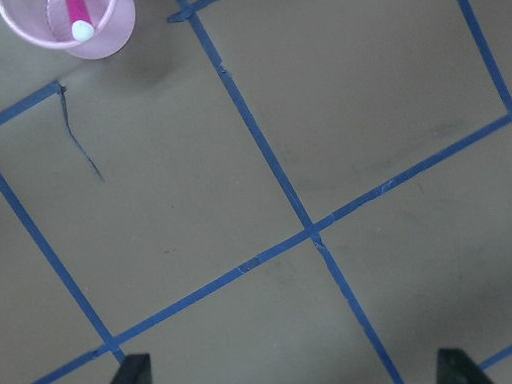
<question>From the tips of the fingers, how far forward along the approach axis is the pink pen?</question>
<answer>185 mm.</answer>
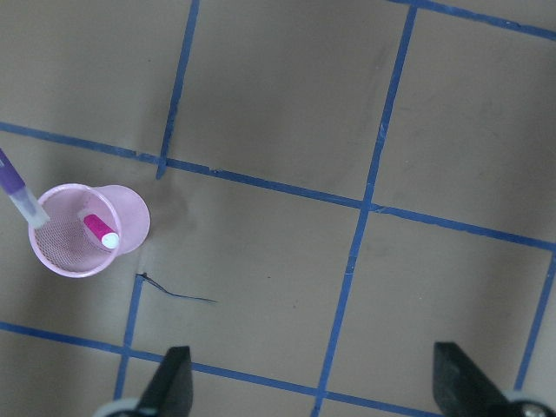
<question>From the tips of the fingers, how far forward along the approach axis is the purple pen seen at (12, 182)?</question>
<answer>169 mm.</answer>
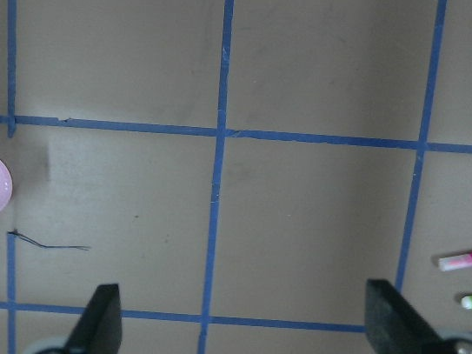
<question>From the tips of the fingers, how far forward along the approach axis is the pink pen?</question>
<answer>323 mm.</answer>
